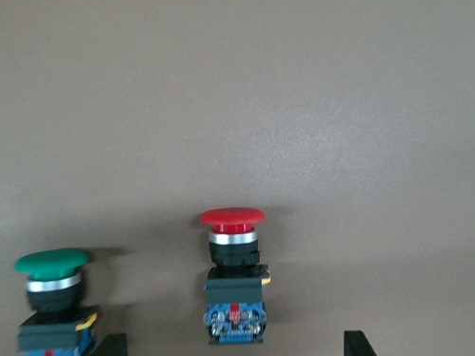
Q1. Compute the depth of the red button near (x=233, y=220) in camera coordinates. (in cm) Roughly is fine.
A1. 22

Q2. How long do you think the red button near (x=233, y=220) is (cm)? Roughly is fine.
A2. 4

